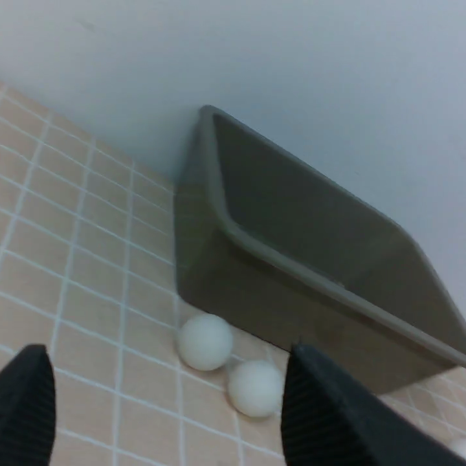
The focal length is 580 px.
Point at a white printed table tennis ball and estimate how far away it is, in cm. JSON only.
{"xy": [205, 335], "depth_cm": 40.4}
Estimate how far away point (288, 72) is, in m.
0.559
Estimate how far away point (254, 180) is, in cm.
60.5
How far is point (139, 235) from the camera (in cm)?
50.9
